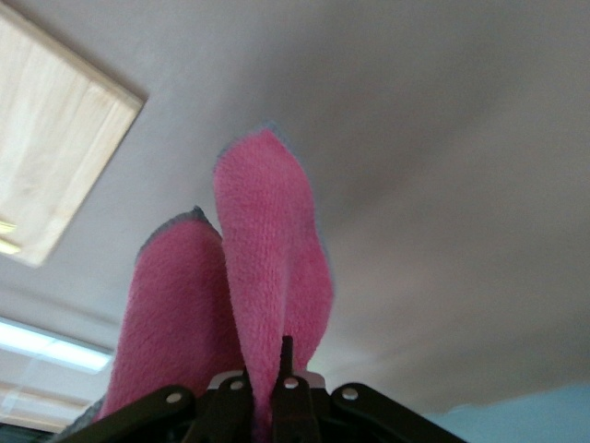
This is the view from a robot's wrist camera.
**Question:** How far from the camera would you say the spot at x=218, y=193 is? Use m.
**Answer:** about 0.150 m

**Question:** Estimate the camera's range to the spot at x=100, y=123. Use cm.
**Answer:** about 32.1 cm

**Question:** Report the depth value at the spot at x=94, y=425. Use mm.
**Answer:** about 97 mm

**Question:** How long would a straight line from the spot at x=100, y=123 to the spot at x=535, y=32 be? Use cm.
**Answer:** about 36.2 cm

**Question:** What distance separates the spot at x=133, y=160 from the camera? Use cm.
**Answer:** about 36.5 cm

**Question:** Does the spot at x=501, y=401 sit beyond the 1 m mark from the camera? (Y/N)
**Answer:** N

